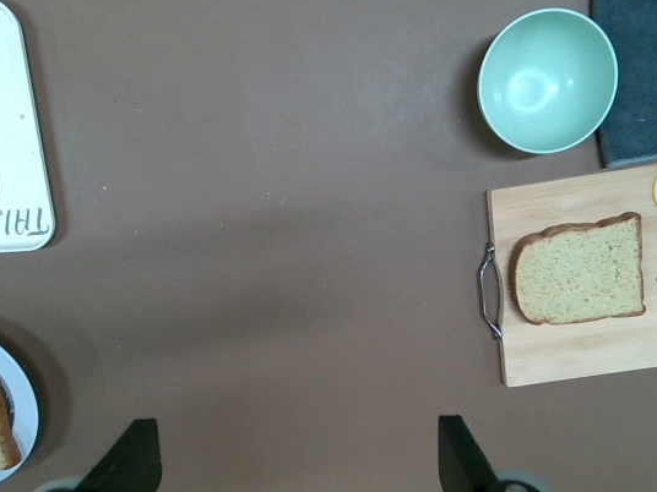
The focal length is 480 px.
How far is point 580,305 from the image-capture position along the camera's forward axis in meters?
0.523

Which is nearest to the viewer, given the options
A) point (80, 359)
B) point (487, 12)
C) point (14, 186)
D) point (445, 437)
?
point (445, 437)

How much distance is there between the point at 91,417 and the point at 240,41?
1.579ft

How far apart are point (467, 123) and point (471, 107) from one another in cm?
1.7

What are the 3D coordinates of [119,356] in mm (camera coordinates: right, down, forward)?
(-251, 133, 566)

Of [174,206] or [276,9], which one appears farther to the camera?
[174,206]

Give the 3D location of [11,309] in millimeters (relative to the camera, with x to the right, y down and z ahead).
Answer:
(-375, 75, 557)

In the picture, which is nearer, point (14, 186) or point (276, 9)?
point (276, 9)

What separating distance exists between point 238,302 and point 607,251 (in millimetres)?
413

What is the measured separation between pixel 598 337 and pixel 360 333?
27.5cm

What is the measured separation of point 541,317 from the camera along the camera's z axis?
523mm

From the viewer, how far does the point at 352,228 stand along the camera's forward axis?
53.2cm

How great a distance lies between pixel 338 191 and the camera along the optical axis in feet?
1.721

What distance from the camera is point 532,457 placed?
1.900 feet

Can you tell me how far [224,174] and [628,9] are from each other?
0.453 meters

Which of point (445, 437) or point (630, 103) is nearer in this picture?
point (445, 437)

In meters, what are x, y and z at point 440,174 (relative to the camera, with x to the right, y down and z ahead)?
(0.123, -0.079, 0.521)

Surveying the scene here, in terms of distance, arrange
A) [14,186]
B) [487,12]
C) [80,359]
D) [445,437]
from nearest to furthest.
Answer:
[445,437], [487,12], [14,186], [80,359]

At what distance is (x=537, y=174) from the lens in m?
0.520

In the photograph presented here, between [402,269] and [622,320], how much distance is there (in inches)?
10.23

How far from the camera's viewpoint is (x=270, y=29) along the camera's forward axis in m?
0.495

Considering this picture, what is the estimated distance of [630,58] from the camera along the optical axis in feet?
1.610

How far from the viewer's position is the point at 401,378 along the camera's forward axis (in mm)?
564
